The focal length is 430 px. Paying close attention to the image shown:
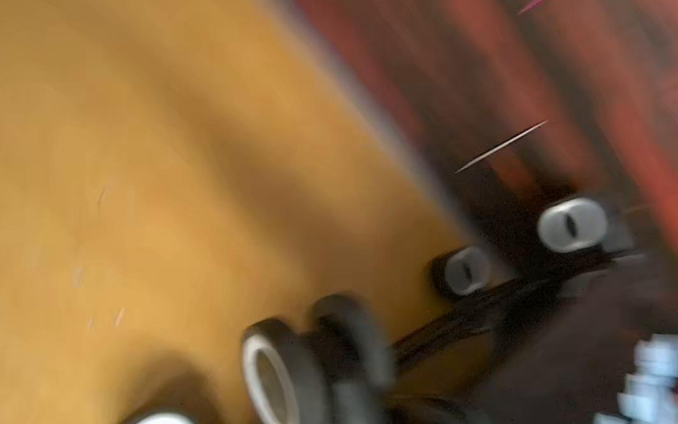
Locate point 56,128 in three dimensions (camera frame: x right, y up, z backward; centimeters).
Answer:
(-20.0, 5.4, -34.6)

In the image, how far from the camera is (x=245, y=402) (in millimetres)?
353

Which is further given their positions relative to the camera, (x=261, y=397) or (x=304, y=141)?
(x=304, y=141)

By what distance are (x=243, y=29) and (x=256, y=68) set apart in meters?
0.039

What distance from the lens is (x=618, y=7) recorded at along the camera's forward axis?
0.311 metres

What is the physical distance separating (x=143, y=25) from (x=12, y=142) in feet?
0.462

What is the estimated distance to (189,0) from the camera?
43.9 centimetres

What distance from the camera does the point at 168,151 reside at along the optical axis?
1.258 ft

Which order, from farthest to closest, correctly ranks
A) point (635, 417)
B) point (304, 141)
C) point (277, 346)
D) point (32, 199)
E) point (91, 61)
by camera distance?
point (304, 141), point (91, 61), point (32, 199), point (635, 417), point (277, 346)

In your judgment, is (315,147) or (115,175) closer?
(115,175)

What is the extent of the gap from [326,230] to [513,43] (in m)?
0.240

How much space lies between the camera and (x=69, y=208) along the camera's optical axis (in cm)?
33.4

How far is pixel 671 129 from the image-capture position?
342 millimetres

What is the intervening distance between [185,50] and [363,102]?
0.618 ft

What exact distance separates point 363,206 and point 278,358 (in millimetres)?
295

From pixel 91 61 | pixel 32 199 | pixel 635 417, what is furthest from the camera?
pixel 91 61

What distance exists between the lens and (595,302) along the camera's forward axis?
12.20 inches

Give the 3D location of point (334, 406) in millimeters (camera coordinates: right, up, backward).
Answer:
(-1, -82, -190)

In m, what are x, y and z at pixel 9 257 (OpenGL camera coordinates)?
(-0.209, -0.029, -0.308)

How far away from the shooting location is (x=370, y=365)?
0.649ft

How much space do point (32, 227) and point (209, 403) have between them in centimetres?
16.7

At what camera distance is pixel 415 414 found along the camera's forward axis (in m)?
0.209

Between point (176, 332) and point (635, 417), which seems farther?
point (176, 332)
